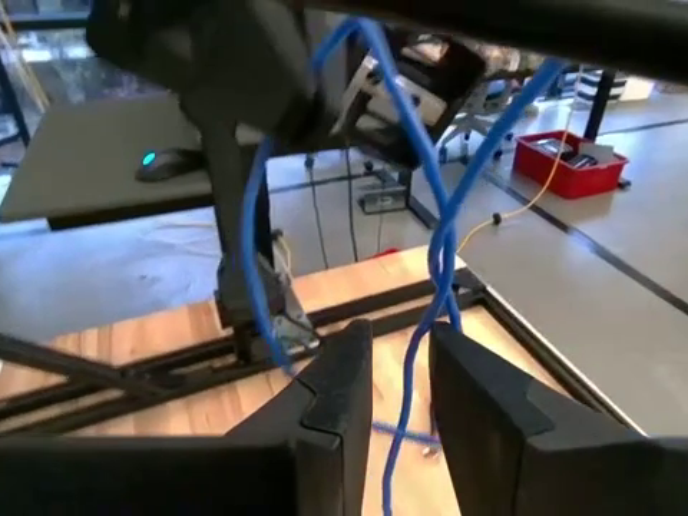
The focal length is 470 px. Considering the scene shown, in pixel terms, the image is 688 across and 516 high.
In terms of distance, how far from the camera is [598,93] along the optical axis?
9.342 ft

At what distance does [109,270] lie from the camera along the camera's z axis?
2155 millimetres

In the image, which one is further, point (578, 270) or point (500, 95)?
point (500, 95)

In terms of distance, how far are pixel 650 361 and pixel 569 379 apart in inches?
54.04

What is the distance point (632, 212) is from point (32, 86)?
134.26 inches

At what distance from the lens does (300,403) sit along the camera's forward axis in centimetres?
6.6

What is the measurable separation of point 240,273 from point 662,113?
452.0 centimetres

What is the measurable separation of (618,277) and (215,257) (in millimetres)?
1881

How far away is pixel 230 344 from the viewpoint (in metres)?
0.665

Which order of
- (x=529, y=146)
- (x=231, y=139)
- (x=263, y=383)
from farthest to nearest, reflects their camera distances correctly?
(x=529, y=146) > (x=263, y=383) > (x=231, y=139)

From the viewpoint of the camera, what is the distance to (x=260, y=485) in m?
0.036

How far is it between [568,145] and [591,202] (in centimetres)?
46.0

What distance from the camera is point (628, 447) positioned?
3.8cm

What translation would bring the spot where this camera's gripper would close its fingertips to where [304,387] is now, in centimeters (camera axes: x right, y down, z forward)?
(-2.0, 0.1, -3.7)

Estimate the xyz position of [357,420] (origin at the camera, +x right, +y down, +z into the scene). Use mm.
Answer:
(2, 26, 73)

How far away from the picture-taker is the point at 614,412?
1.838 ft

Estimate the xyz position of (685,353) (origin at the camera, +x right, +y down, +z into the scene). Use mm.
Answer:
(1300, 363, 1704)

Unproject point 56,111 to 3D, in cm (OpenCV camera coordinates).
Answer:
(-68.0, -34.7, 110.8)

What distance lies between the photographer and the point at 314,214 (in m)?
2.586

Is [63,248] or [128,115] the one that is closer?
[128,115]

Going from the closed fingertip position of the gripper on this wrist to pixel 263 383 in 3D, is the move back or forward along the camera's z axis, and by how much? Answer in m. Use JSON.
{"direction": "forward", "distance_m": 0.520}

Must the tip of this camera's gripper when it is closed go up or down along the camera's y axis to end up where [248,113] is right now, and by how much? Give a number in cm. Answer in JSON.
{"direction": "up", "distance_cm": 4.9}

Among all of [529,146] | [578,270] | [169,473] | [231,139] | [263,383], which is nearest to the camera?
[169,473]

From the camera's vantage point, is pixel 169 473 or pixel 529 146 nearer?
pixel 169 473

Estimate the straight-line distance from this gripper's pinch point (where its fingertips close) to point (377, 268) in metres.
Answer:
0.726

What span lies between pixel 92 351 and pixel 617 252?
2.320 metres

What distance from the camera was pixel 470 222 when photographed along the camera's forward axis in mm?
2480
